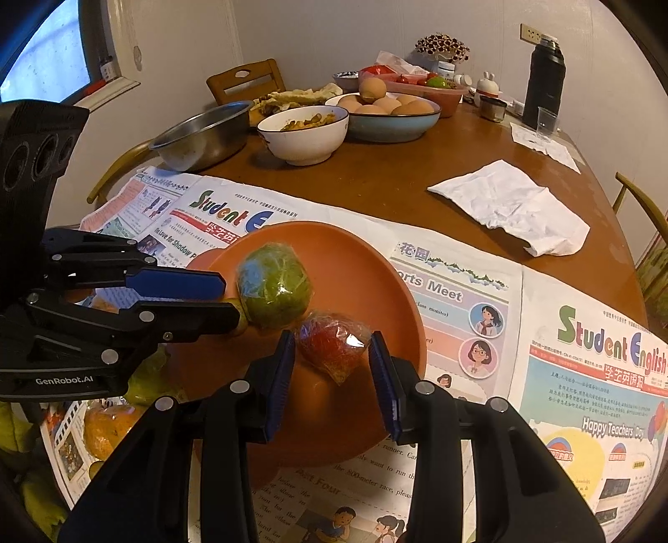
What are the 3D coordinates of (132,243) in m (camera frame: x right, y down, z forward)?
(-0.127, -0.020, 0.128)

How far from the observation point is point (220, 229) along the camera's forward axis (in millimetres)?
227

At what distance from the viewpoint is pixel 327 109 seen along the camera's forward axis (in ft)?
0.990

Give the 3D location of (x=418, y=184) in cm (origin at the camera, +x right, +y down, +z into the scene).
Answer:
(9.5, -9.8, 25.3)

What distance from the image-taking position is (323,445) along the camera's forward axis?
0.325 feet

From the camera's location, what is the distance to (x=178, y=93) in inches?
30.58

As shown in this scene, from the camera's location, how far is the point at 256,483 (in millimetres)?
79

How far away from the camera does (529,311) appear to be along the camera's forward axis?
0.471ft

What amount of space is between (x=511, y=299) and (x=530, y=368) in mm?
54

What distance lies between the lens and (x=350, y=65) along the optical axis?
2.726 feet

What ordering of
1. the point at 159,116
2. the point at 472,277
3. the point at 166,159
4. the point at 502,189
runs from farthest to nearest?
the point at 159,116, the point at 166,159, the point at 502,189, the point at 472,277

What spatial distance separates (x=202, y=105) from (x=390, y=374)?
1357 mm

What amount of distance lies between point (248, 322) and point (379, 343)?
0.089 meters

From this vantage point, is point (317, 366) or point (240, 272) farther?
point (240, 272)

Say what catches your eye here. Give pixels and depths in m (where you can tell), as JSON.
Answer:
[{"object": "orange plate", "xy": [375, 267], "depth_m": 0.155}, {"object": "round wooden tabletop", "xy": [397, 183], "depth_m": 0.255}, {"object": "film-wrapped red fruit", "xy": [334, 348]}]

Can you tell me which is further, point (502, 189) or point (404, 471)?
point (502, 189)

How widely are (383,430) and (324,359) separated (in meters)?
0.043

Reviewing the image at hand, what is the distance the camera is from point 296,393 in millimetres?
128
